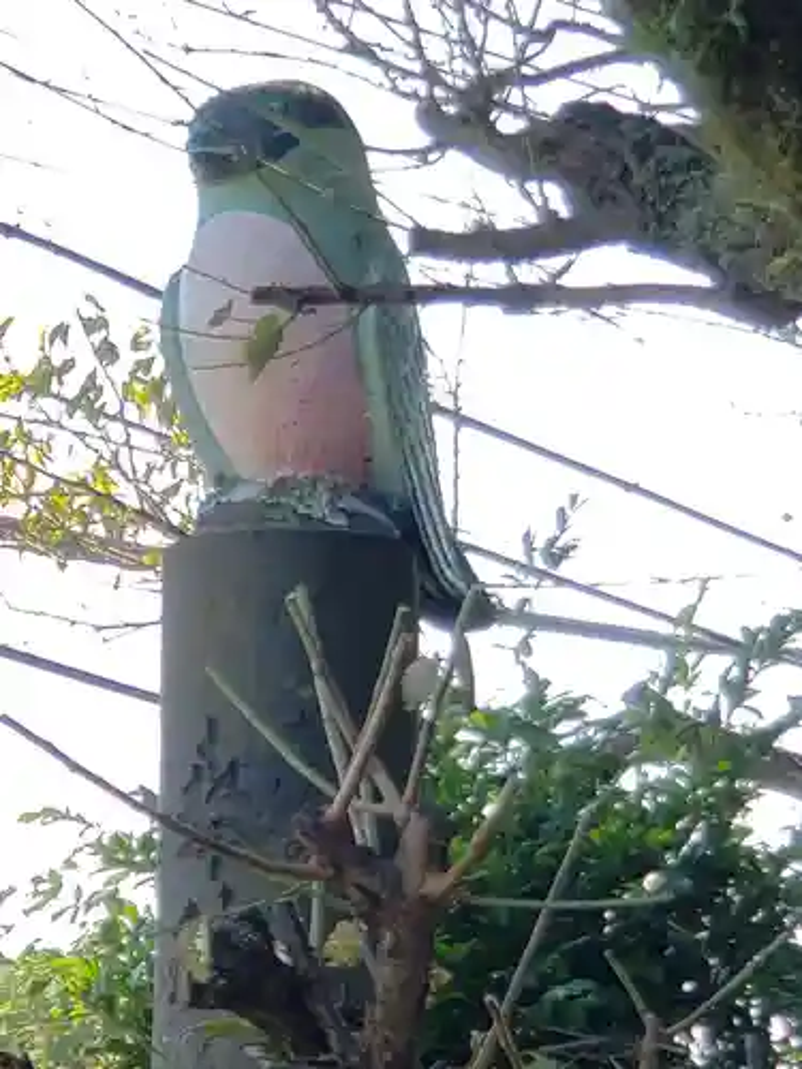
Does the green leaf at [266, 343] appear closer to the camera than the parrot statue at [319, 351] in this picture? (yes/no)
yes

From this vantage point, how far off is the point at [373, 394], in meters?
2.796

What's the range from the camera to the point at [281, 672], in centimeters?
259.3

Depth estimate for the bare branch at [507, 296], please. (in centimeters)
212.8

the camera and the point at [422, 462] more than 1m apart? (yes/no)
yes

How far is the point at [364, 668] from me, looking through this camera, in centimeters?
260.5

